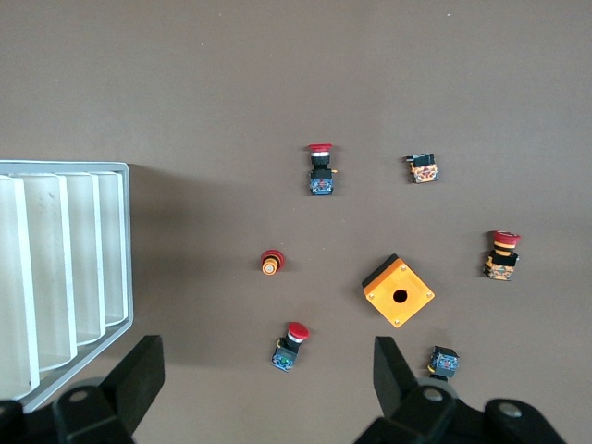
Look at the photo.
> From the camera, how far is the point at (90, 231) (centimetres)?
51.6 cm
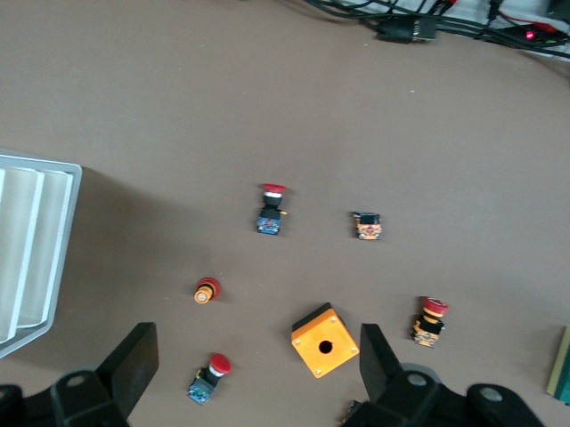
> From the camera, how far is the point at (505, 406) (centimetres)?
9.2 cm
